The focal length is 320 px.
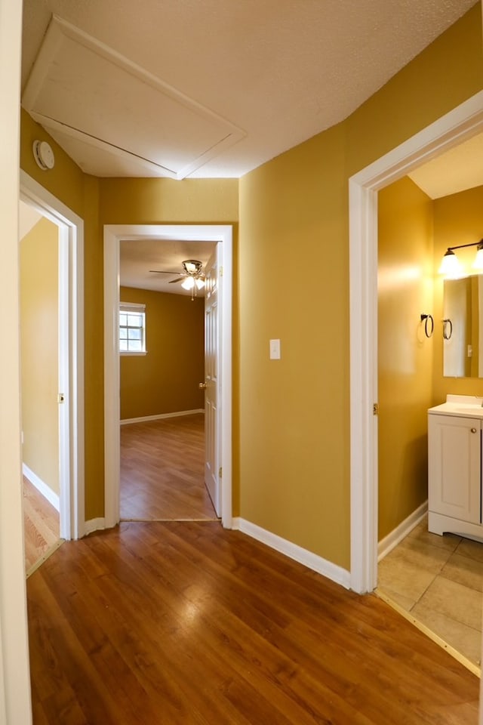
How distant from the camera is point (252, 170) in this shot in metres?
2.14

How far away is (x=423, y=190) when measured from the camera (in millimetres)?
2402

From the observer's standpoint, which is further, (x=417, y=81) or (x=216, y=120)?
(x=216, y=120)

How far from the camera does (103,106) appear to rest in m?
1.56

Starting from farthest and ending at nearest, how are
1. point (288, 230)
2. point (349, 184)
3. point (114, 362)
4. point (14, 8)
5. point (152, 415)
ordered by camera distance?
point (152, 415)
point (114, 362)
point (288, 230)
point (349, 184)
point (14, 8)

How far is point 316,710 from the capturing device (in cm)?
109

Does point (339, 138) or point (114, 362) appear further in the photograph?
point (114, 362)

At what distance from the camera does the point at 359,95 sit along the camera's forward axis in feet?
4.92

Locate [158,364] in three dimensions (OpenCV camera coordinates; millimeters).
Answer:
(-1635, 37, 6355)

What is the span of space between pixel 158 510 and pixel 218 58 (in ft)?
9.16

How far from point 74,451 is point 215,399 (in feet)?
3.41

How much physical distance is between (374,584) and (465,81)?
2.22 meters

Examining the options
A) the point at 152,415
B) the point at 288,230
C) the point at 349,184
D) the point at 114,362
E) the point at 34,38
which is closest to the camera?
the point at 34,38

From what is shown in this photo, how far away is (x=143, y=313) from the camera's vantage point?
20.1 ft

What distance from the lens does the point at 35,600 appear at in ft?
5.25

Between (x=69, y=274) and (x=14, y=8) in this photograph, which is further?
(x=69, y=274)

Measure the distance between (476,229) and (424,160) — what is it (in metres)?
1.43

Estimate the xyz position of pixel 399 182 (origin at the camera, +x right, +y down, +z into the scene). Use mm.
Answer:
(1025, -1166, 2082)

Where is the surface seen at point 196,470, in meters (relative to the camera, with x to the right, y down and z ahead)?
(-0.49, 1.19, 3.52)

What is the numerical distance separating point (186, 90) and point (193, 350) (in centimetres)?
562

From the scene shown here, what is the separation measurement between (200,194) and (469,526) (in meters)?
2.84

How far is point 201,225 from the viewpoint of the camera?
224 cm

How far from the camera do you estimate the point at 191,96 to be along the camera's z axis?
59.0 inches
